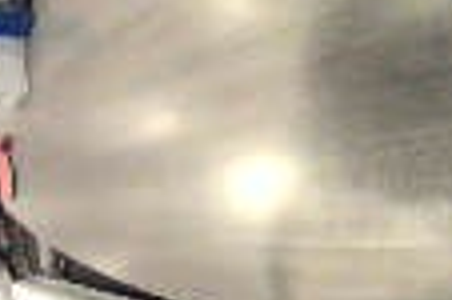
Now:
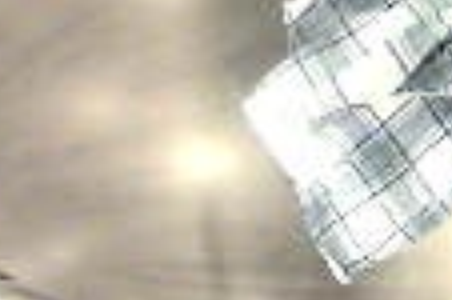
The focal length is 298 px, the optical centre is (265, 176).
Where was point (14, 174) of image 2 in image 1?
[81, 156]
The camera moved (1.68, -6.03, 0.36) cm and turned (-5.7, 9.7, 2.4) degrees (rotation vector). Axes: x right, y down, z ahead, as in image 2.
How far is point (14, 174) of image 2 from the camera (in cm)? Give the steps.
Same point in image 1: (81, 156)
Lens distortion: too large to triangulate
Depth by eye ≈ 40.5 cm
